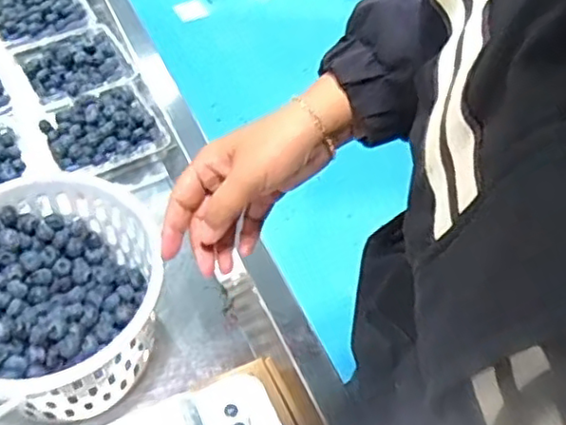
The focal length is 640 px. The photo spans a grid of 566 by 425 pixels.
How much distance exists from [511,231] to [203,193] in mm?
289

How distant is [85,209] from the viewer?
535 mm

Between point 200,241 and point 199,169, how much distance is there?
5.0cm

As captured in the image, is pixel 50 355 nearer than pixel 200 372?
Yes

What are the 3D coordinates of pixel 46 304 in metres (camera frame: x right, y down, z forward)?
(-0.186, 0.072, 0.494)

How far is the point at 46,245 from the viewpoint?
515 millimetres

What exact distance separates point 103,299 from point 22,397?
0.13 metres

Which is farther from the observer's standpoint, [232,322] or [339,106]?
[232,322]

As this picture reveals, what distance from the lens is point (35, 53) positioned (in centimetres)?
74.8

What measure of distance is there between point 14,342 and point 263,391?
18.5 centimetres

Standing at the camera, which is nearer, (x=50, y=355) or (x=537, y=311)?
(x=537, y=311)

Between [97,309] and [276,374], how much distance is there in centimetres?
15.6

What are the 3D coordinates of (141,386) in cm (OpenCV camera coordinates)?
(-11.6, 14.2, 52.2)

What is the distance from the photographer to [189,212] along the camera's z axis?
0.45 m

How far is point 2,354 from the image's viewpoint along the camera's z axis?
448 millimetres

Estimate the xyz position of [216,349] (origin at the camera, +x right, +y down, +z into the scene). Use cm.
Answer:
(-5.8, 11.7, 55.3)

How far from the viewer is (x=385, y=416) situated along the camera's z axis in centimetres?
50.4

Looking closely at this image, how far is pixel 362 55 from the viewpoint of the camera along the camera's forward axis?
0.41m

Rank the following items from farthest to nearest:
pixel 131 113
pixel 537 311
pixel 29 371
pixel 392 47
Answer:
1. pixel 131 113
2. pixel 29 371
3. pixel 392 47
4. pixel 537 311

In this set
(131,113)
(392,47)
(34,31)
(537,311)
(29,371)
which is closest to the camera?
(537,311)

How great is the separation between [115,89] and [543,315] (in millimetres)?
615

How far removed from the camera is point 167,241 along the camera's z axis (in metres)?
0.44

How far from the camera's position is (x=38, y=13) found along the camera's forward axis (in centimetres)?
78.0
